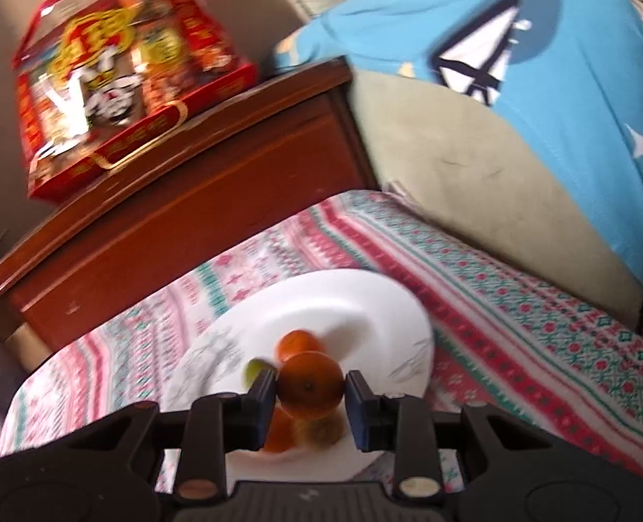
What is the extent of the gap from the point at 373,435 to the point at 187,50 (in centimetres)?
55.6

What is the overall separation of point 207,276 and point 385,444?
338 mm

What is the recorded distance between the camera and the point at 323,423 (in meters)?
0.188

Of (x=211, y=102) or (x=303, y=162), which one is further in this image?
(x=211, y=102)

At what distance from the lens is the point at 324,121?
39.7cm

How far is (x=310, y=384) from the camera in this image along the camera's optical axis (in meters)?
0.133

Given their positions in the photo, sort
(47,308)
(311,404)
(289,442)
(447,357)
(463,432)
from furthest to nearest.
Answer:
(47,308) → (447,357) → (289,442) → (311,404) → (463,432)

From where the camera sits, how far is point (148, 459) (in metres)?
0.067

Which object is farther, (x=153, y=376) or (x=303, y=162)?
(x=303, y=162)

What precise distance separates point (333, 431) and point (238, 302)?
20.3 centimetres

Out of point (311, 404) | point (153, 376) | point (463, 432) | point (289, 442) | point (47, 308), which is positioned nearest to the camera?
point (463, 432)

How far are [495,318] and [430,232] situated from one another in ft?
0.392

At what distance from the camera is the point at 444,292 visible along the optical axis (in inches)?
10.22

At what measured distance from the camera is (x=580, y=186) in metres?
0.182

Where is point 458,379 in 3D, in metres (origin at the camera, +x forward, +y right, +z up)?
(0.202, 0.081, -0.068)

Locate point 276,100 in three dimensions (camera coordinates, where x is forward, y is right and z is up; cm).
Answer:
(35.7, -4.4, 16.4)

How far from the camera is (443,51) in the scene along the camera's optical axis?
0.748 ft

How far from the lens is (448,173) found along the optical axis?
1.029 feet

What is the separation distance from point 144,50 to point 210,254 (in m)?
0.331

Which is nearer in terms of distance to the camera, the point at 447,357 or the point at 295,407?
the point at 295,407

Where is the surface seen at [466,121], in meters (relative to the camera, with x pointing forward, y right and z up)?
(0.252, 0.107, 0.105)

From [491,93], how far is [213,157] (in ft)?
0.881

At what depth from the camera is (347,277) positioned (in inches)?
12.07
